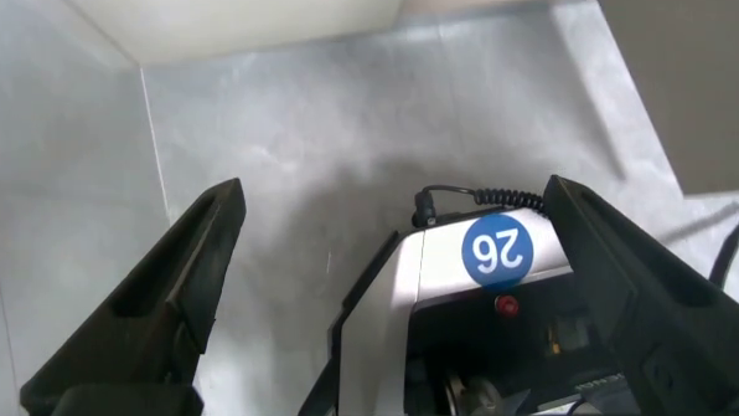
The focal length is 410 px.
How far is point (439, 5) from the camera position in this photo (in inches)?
30.39

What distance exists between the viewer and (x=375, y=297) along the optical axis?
512mm

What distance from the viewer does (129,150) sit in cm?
64.3

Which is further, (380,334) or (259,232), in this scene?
(259,232)

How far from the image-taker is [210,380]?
2.334ft

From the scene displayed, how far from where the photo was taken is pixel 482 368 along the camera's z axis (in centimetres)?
51.2

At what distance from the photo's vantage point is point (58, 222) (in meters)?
0.46

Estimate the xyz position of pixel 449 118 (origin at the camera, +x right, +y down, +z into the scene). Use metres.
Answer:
(0.157, -0.176, 0.799)

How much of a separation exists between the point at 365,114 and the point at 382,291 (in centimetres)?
38.8

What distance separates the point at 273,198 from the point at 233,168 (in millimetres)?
90

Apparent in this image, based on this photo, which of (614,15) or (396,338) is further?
(614,15)

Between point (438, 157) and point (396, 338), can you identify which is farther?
point (438, 157)

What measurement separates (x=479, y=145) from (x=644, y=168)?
36.8 cm

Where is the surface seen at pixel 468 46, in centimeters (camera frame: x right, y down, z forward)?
(20.1, -32.8, 82.5)

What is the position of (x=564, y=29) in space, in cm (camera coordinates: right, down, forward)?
(41.4, -37.8, 85.6)

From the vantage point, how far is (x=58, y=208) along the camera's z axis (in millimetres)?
460

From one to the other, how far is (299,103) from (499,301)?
49.8 centimetres

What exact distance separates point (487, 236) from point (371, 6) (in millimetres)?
464

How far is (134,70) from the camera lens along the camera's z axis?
69.5cm

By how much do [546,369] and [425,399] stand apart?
0.15 m

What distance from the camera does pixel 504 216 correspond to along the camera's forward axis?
1.722 feet
